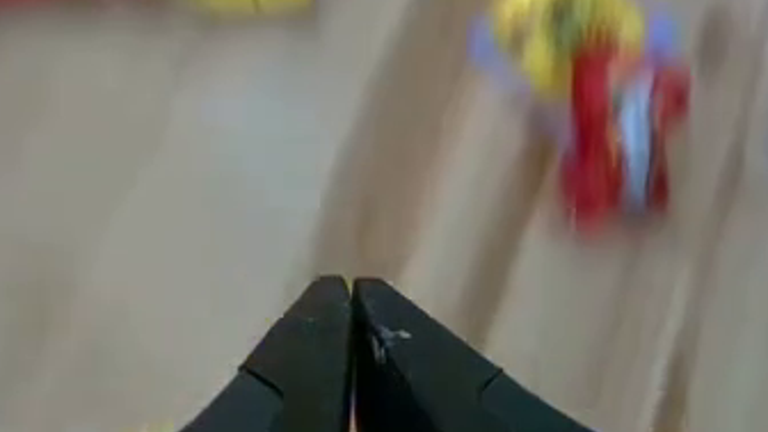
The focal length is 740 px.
<question>wondering how long the red candy packet seen at column 632, row 88 is
A rough figure will do.</question>
<answer>68 mm.</answer>
<question>How far does the red candy packet seen at column 632, row 88 lie from the point of view of this shot? A rough figure will do.</question>
<answer>310 mm.</answer>
